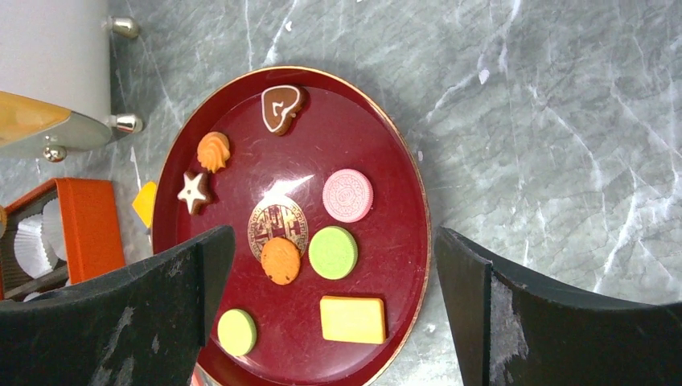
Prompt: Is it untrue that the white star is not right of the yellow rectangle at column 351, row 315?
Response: no

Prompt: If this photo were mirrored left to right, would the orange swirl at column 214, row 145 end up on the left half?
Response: no

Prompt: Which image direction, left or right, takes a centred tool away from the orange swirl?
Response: right

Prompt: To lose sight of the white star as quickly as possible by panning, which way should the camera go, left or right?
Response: right

